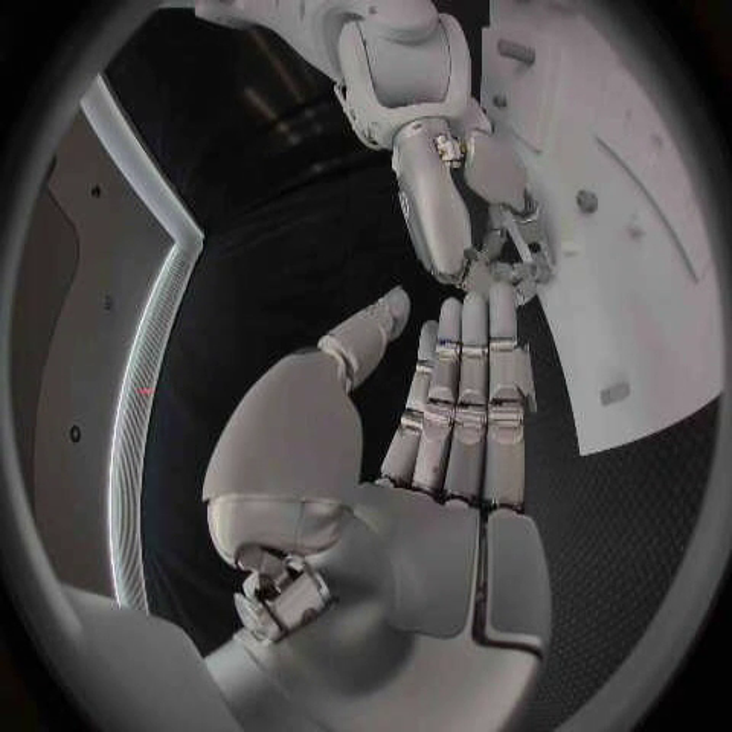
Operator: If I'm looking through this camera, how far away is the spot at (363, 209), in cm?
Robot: Depth: 95.1cm.
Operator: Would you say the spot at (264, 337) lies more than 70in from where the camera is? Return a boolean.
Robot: false
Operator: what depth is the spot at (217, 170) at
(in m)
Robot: Depth: 0.849m.
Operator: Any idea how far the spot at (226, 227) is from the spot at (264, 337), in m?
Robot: It comes to 1.075m.
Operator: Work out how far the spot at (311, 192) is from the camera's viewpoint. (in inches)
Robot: It's 43.3in away.
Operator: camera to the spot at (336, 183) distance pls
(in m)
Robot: Around 1.070m.
